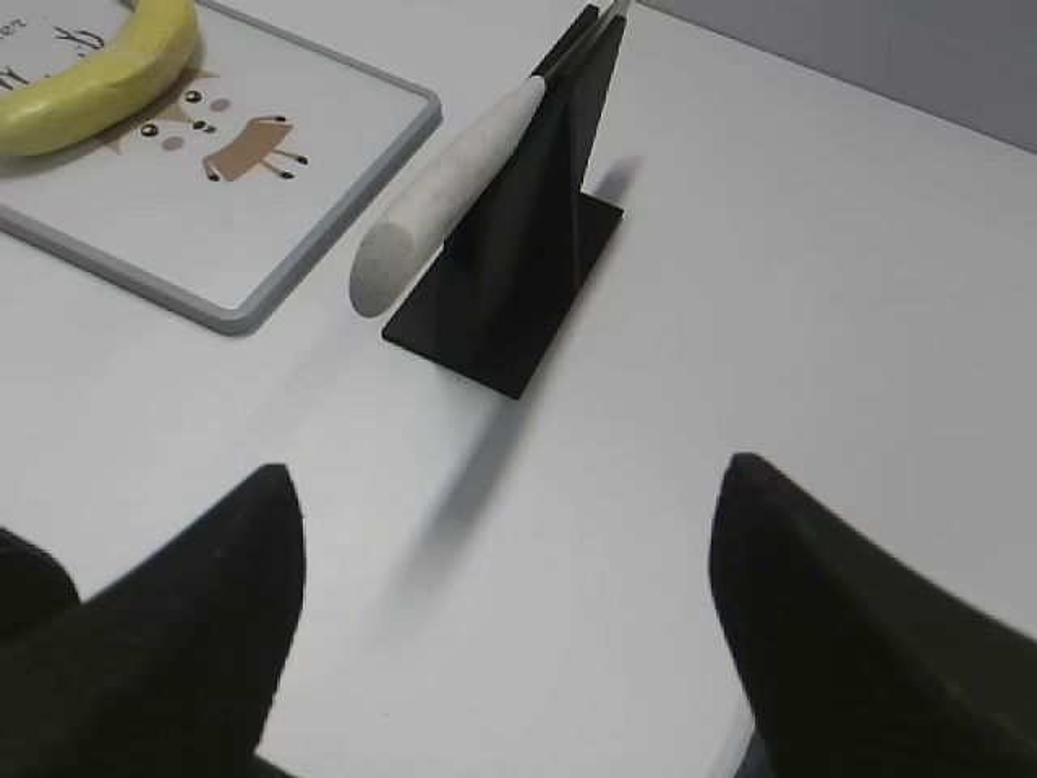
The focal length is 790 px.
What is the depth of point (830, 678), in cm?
8.5
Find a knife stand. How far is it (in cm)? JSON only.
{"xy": [527, 243], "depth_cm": 39.6}
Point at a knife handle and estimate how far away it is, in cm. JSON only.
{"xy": [439, 193], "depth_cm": 26.0}
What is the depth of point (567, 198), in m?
0.39
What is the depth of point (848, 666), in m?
0.08
